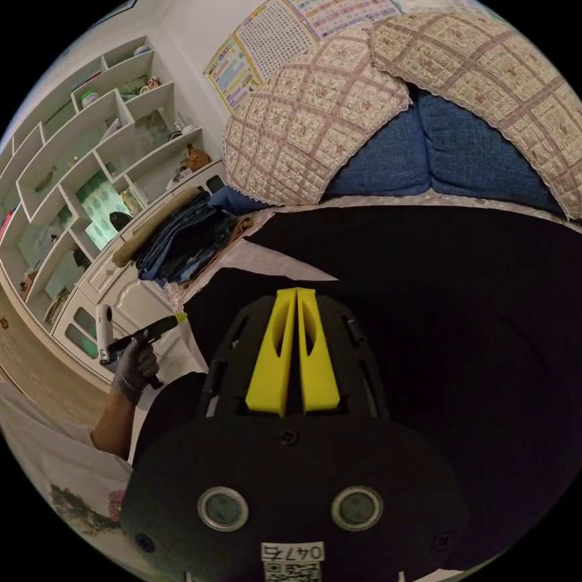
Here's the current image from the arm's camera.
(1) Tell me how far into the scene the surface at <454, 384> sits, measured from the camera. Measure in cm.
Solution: ~17.2 cm
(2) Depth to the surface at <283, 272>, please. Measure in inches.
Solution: ~21.4 in
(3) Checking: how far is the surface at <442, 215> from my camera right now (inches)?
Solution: ~14.9 in
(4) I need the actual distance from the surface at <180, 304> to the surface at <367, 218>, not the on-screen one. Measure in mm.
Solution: ~883 mm
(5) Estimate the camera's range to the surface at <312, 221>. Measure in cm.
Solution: ~67.0 cm
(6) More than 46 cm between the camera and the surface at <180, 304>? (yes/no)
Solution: Yes
